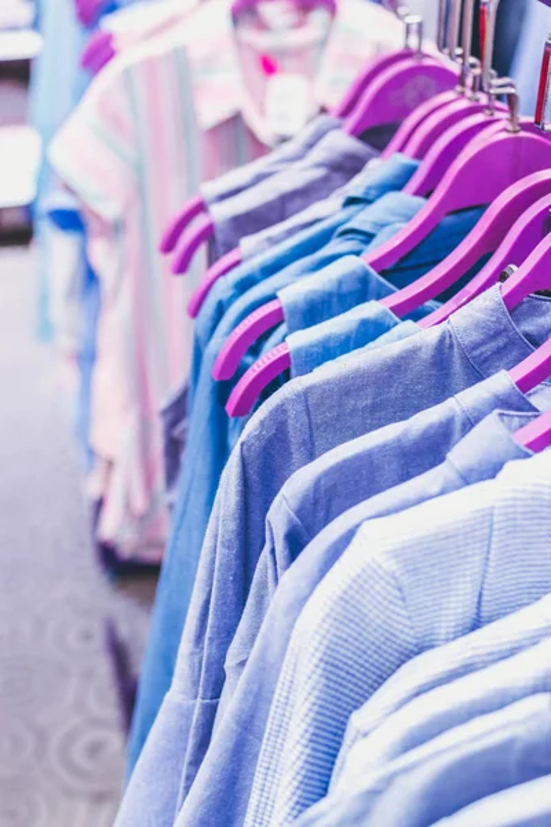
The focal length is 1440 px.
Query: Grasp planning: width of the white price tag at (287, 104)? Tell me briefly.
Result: About 0.2 feet.
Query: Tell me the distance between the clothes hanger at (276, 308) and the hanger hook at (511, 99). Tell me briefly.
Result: Best guess: 0.9 feet.
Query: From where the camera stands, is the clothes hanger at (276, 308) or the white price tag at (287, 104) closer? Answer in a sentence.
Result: The clothes hanger is nearer the lens.
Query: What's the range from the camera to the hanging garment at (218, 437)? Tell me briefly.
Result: Depth: 4.1 feet.
